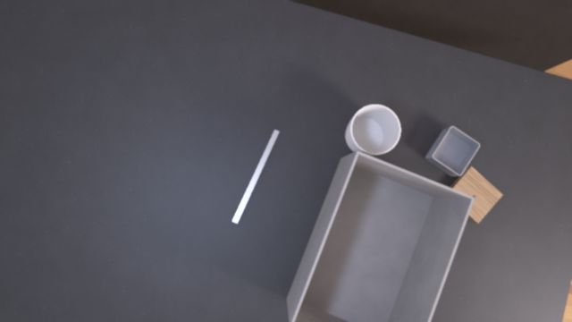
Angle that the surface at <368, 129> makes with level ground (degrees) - 0 degrees
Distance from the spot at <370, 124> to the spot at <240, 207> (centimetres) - 37.8 centimetres
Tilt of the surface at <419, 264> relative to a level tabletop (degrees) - 90 degrees
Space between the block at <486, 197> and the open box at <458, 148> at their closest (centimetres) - 1.2 centimetres
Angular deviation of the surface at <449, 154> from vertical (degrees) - 90 degrees
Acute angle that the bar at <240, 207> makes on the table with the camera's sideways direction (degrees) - 65 degrees
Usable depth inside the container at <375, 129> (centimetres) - 11.0 centimetres
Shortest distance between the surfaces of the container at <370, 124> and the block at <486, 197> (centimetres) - 19.1 centimetres
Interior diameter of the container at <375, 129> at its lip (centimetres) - 10.6 centimetres
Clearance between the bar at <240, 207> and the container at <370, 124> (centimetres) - 16.2 centimetres
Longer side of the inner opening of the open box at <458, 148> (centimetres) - 8.8 centimetres
